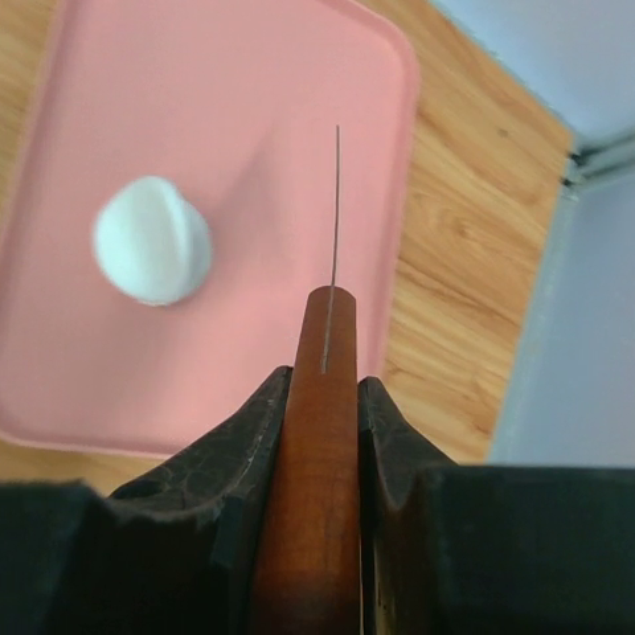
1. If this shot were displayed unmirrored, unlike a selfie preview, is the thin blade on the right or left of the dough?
Right.
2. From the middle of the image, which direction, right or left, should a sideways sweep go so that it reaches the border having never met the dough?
Right.
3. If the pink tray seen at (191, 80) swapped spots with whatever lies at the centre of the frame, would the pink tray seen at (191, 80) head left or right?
Right.
